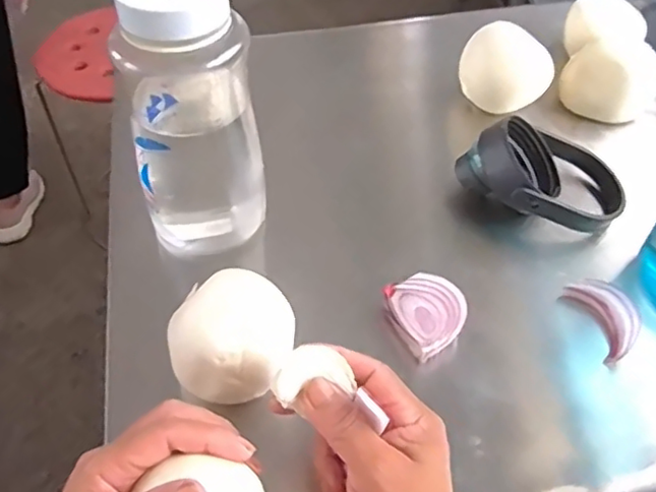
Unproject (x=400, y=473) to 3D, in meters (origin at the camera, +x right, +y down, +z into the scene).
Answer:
(0.035, 0.110, 0.303)

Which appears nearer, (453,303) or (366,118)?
(453,303)

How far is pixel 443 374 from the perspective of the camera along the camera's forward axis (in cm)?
44.0

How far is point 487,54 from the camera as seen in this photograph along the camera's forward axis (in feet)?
1.901

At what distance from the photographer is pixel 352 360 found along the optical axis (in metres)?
0.343

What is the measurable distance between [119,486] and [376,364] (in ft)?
0.471

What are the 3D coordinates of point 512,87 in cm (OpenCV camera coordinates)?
(16.9, -14.5, 57.6)

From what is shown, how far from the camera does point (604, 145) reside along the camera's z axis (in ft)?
1.957

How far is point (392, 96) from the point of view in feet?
2.554

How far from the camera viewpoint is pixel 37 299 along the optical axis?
136.0cm

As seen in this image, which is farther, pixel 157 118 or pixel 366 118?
pixel 366 118

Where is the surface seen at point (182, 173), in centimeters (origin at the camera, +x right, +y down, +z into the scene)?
(-11.2, -5.6, 48.3)

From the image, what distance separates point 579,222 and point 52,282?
1214 millimetres

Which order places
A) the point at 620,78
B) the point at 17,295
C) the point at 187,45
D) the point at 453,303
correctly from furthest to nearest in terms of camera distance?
the point at 17,295
the point at 620,78
the point at 453,303
the point at 187,45

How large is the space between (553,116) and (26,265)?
1.227 metres

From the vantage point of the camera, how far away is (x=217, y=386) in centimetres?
38.2

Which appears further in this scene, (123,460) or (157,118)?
(157,118)

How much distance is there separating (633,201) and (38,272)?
1.251m

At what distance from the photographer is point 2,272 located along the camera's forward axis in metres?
1.405

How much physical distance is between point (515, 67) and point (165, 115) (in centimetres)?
31.8

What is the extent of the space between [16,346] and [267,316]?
1.093m

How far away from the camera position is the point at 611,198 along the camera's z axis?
0.514 meters

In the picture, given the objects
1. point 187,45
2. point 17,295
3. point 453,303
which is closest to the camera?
point 187,45
